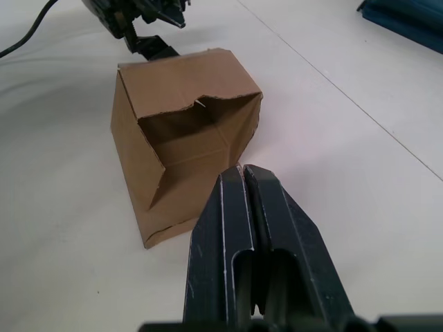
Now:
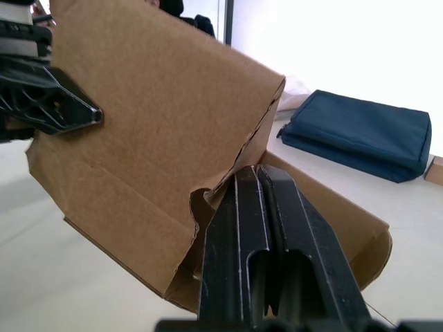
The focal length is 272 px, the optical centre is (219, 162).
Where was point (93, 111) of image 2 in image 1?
moved
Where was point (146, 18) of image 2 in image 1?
out of view
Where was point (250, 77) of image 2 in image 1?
moved
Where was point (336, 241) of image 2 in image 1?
on the gripper
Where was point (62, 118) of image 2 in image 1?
moved
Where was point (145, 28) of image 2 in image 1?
out of view
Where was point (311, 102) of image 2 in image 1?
out of view
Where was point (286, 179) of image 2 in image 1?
on the gripper
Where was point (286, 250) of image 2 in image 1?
on the gripper
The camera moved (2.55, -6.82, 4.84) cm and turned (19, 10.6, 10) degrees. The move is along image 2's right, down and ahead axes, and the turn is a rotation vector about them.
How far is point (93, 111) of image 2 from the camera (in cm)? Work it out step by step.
Same point in image 1: it moved, so can't triangulate
Estimated depth ≈ 10.4 cm
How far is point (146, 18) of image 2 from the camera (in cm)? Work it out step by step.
Same point in image 1: out of view, so can't triangulate
Estimated depth ≈ 9.2 cm
